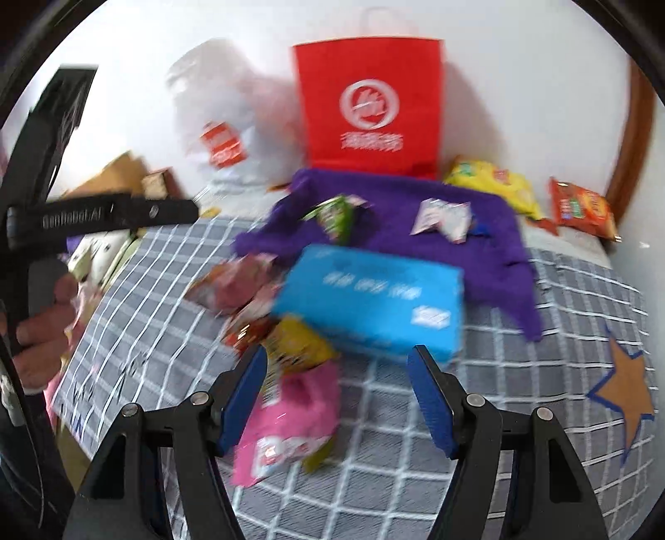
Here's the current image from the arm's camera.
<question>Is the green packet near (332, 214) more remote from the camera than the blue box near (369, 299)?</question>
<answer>Yes</answer>
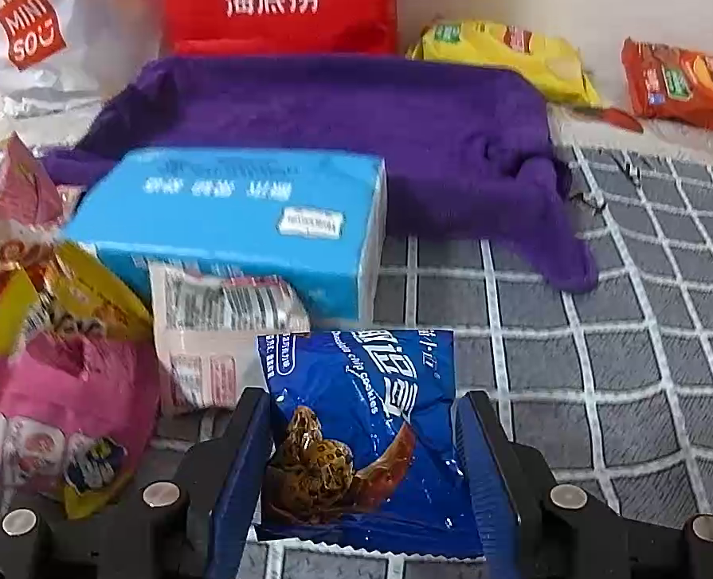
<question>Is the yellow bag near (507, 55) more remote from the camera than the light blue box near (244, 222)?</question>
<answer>Yes</answer>
